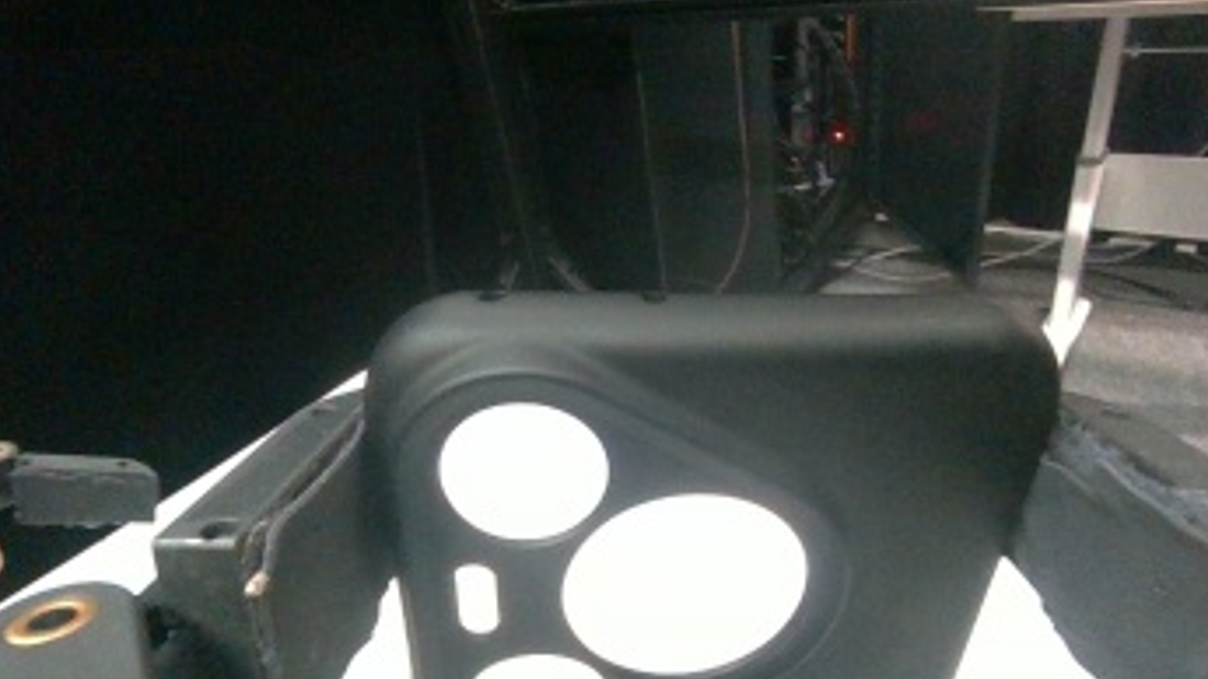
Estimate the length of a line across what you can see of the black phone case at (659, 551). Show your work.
Physical span ≈ 7.1 cm
Edges: (397, 551), (999, 551)
Span in the image = 999 − 397 = 602 px
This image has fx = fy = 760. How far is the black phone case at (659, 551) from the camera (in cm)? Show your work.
Depth = focal length × physical span / span in the image = 760 × 7.1 / 602 = 9.0 cm
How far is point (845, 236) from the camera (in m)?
2.061
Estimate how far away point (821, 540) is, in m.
0.087
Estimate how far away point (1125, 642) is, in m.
0.076
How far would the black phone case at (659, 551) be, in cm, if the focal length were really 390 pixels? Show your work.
Depth = focal length × physical span / span in the image = 390 × 7.1 / 602 = 4.6 cm
